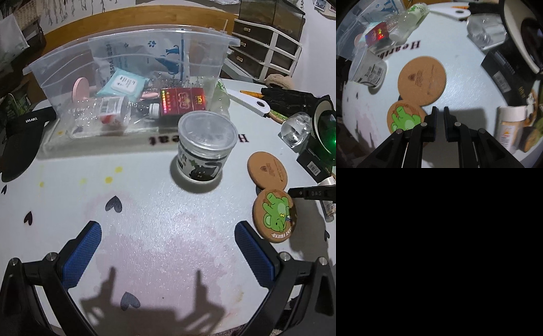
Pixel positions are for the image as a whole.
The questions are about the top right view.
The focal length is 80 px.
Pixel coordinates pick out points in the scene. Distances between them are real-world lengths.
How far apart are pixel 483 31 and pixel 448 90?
0.155 m

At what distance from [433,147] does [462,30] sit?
0.928ft

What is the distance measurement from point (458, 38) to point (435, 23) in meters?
0.106

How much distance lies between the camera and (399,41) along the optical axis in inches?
7.58

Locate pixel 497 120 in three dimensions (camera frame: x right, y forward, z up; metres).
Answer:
(0.107, 0.111, -0.059)

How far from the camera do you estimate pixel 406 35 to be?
19.2cm

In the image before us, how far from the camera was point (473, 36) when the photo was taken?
156 millimetres

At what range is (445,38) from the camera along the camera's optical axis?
16.6 cm

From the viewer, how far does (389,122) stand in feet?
0.421

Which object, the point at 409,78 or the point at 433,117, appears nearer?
the point at 433,117

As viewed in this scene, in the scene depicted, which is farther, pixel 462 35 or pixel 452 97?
pixel 462 35

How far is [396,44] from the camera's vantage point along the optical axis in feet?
0.632

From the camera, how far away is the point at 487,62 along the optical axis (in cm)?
11.5

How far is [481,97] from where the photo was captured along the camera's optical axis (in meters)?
0.127

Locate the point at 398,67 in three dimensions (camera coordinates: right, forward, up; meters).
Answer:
(-0.099, 0.167, 0.051)

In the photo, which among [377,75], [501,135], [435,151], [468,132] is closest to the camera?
[468,132]

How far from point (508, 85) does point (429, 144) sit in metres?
0.172
